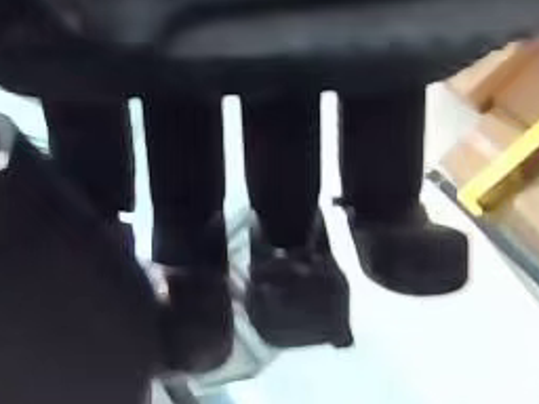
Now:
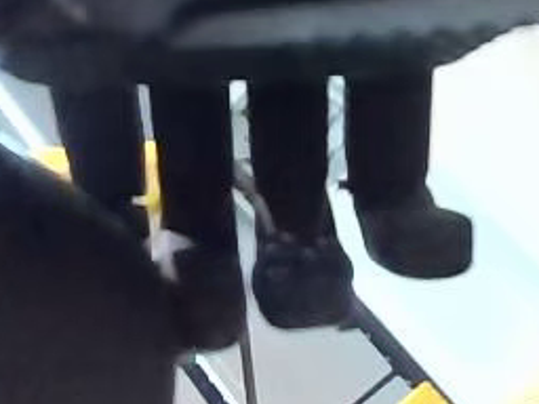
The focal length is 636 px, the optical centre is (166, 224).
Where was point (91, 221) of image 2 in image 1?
moved
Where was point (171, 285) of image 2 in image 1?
moved
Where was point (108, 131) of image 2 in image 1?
moved
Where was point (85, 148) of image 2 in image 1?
moved
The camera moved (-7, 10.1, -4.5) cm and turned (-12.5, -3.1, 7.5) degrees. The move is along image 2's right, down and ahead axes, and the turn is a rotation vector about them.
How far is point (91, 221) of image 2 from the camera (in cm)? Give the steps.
In image 1: it moved, so can't triangulate
Depth ≈ 9.3 cm
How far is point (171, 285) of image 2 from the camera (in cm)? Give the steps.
In image 1: it moved, so can't triangulate
Depth ≈ 10.0 cm
